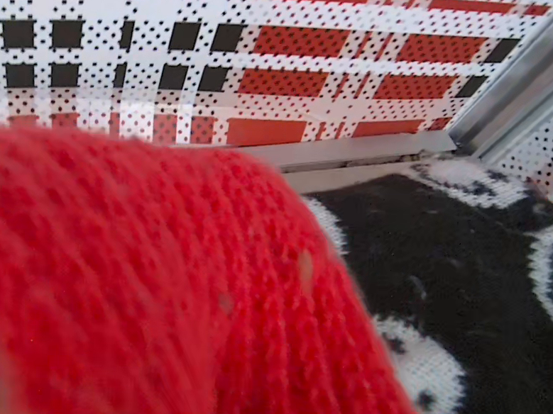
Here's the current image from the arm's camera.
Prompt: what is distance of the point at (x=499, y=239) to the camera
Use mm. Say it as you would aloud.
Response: Three hundred twenty-six millimetres.

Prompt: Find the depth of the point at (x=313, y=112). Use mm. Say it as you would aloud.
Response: Four hundred twenty-four millimetres.

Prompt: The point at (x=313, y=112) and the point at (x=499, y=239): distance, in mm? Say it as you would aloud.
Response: One hundred sixty-two millimetres.

